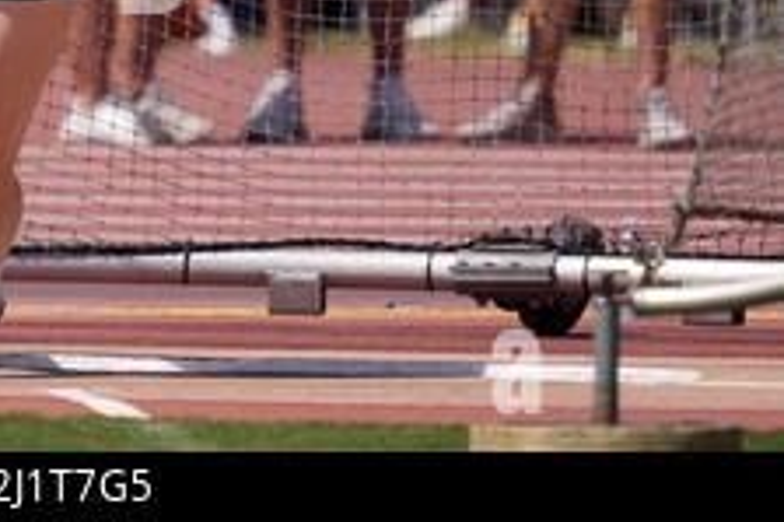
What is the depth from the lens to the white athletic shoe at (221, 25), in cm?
1743.8
